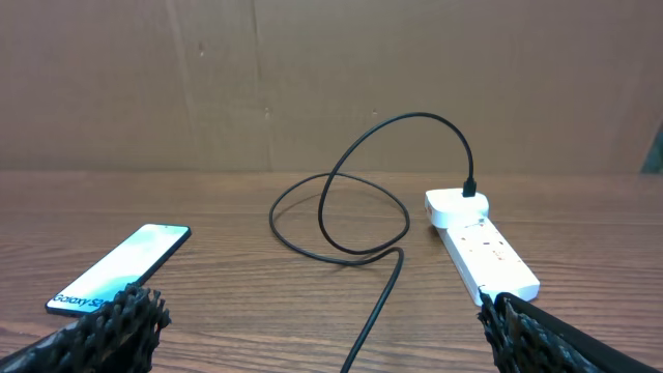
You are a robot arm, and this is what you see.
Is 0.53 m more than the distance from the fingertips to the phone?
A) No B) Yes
B

